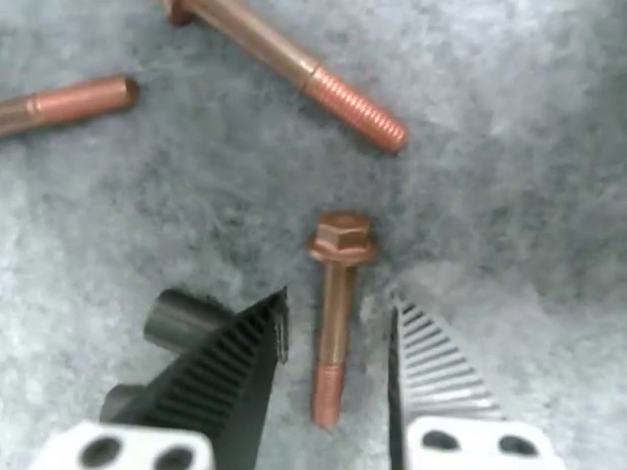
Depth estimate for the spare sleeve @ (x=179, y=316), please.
0.142 metres.
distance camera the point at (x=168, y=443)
0.072 metres.
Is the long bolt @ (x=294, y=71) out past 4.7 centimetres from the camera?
Yes.
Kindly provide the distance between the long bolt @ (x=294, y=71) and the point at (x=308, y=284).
0.063 metres.
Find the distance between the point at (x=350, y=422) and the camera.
0.156 metres.
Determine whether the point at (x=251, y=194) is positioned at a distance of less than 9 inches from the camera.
Yes.
